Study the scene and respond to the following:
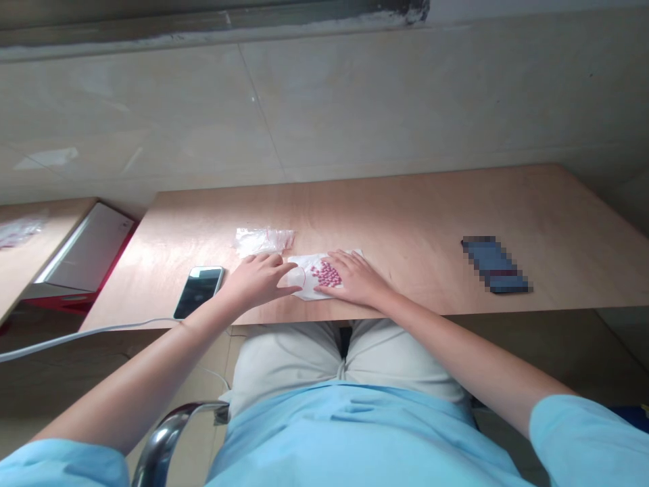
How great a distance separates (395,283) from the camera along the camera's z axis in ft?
1.49

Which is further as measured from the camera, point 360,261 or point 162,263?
point 162,263

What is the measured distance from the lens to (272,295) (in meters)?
0.39

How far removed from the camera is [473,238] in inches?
19.74

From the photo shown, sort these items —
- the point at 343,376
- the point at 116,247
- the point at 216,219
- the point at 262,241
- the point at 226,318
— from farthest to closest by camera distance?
the point at 116,247 → the point at 216,219 → the point at 262,241 → the point at 343,376 → the point at 226,318

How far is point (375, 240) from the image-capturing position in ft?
1.70

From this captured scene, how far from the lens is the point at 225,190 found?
0.67 metres

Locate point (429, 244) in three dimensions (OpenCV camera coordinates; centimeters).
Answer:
(24.2, 0.5, 50.0)

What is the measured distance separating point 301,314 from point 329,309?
0.06 metres

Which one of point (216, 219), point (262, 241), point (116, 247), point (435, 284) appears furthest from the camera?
point (116, 247)

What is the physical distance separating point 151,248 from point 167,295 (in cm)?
18.2

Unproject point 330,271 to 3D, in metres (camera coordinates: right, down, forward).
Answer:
(0.013, 0.081, 0.480)

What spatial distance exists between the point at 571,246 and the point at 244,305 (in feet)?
2.24

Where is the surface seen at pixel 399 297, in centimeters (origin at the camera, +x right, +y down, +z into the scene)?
(13.2, 12.5, 37.8)

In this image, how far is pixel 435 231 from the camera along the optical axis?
52.1 cm

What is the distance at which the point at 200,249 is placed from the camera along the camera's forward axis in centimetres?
54.8

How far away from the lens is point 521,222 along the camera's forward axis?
0.52 m

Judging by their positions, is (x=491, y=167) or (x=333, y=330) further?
(x=491, y=167)

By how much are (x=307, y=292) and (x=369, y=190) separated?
406 mm

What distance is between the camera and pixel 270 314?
0.44 meters

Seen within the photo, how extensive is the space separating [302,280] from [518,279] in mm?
417

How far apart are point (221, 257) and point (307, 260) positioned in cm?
20.7

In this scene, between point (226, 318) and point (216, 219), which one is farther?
point (216, 219)
